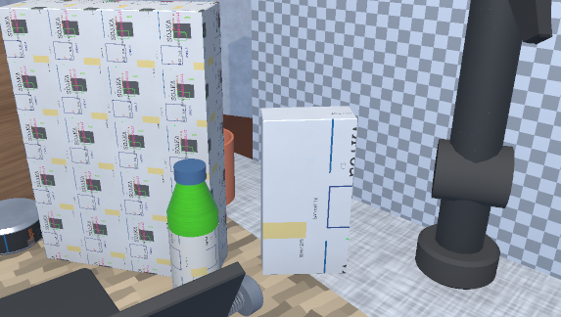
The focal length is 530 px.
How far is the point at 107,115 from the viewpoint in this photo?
505 mm

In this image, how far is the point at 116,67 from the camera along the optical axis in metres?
0.481

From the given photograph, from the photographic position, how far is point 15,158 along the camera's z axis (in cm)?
97.9

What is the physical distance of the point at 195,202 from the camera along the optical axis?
478mm

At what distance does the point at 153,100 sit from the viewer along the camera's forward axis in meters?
0.489

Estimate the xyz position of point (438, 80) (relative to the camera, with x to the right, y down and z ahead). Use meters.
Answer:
(0.222, -0.111, 0.773)

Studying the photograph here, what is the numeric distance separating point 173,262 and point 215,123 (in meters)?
0.142

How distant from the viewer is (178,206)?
47.9 centimetres

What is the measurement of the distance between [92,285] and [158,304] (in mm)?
326

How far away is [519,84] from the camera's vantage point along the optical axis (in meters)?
0.705

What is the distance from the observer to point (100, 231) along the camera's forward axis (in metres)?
0.567

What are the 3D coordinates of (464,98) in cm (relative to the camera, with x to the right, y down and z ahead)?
(17.4, -5.8, 52.1)

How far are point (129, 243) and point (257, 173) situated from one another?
285 mm

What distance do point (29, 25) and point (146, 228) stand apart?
0.235 meters

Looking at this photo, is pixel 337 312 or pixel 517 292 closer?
pixel 337 312
